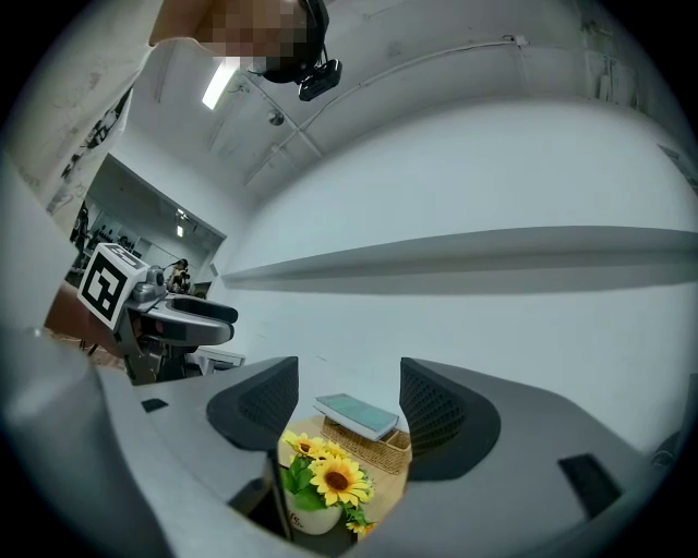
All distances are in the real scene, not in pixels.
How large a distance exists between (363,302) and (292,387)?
71.7 cm

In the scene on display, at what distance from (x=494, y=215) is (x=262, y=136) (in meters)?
2.896

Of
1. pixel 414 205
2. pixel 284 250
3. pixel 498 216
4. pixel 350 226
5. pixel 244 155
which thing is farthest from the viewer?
pixel 244 155

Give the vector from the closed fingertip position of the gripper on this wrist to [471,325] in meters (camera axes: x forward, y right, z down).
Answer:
(0.387, 0.439, 0.117)

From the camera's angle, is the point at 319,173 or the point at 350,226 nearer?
the point at 350,226

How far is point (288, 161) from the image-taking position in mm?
1972

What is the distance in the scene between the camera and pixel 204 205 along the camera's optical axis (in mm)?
2040

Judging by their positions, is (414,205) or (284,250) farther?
(284,250)

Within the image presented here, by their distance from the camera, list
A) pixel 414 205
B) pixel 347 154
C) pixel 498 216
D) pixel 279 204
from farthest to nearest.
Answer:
1. pixel 279 204
2. pixel 347 154
3. pixel 414 205
4. pixel 498 216

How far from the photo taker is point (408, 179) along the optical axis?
0.767 m

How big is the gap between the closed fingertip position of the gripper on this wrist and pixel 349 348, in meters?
0.670

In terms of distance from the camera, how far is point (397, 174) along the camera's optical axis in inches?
32.92

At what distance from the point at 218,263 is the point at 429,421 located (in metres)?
2.998

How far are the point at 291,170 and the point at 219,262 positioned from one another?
1805 mm

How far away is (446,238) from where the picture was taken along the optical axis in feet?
1.748

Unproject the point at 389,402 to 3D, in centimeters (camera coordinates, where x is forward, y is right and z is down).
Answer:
(52.2, 15.2, 47.0)

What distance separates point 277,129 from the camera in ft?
5.575

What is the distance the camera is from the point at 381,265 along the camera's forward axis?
82.3 cm

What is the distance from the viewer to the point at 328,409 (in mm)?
457

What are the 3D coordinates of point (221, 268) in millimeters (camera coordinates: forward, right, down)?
(2222, -1999, -135)

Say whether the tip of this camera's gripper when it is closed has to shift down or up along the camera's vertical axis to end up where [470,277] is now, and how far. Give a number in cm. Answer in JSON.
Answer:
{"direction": "up", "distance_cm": 5.2}

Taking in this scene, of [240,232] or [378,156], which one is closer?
[378,156]

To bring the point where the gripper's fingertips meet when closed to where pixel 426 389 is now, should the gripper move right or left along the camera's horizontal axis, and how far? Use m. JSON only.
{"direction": "right", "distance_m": 0.046}

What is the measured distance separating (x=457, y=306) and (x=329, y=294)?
0.643m

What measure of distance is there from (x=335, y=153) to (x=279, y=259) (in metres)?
1.488

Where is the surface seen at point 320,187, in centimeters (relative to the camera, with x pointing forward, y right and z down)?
(135.0, -25.8, -79.2)

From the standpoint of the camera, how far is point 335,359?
0.733m
